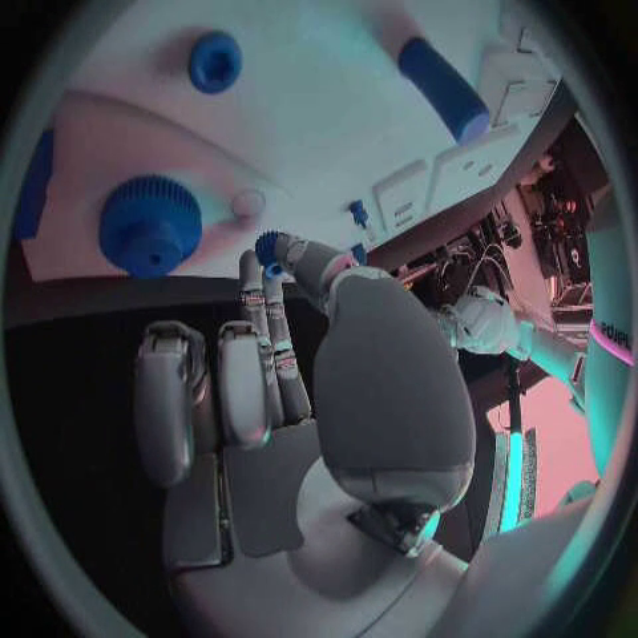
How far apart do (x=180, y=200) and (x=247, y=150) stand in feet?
0.13

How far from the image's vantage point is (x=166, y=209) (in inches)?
2.49

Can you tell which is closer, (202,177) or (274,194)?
(202,177)

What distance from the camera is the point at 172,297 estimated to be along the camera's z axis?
0.17m

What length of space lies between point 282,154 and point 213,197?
4.4cm

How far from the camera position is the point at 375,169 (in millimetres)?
115

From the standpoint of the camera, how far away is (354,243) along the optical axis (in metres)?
0.24

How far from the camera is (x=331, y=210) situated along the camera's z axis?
0.496 ft

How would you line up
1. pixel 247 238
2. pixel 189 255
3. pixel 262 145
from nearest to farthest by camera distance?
pixel 262 145, pixel 189 255, pixel 247 238

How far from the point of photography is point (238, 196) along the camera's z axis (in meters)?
0.10

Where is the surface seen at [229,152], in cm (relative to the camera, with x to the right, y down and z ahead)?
(-4.0, -6.3, 6.5)

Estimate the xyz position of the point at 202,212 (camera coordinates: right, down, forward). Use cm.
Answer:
(-7.0, -5.3, 9.1)

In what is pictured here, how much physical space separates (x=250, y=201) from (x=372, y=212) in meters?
0.13

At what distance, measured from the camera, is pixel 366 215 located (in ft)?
0.51

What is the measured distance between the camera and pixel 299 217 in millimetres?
143

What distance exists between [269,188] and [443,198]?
229 mm

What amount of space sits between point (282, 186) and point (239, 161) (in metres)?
0.04

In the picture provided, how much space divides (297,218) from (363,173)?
62 millimetres

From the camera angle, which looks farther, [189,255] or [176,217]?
[189,255]

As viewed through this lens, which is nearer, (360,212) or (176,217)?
(176,217)

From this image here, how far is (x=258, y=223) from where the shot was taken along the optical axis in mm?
128

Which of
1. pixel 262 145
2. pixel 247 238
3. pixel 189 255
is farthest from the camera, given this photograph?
pixel 247 238

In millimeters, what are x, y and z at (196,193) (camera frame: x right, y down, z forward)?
(-65, -55, 76)
